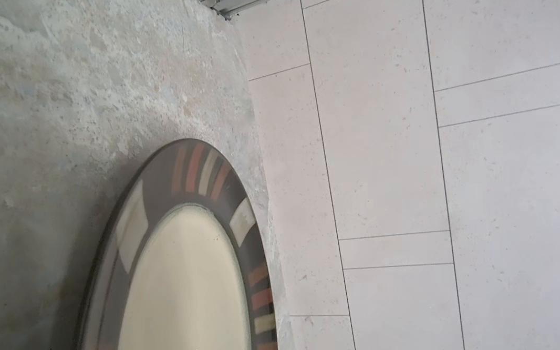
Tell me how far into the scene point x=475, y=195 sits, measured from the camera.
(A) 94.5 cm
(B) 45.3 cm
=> B
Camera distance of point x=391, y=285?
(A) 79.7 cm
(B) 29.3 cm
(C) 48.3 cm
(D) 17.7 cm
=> C
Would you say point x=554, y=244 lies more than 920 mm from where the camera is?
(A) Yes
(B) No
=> B
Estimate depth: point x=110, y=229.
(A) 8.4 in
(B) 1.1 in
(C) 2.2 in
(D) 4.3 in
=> D
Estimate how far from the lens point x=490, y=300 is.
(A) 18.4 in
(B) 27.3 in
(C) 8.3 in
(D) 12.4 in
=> A
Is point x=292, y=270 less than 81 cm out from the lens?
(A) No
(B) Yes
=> B
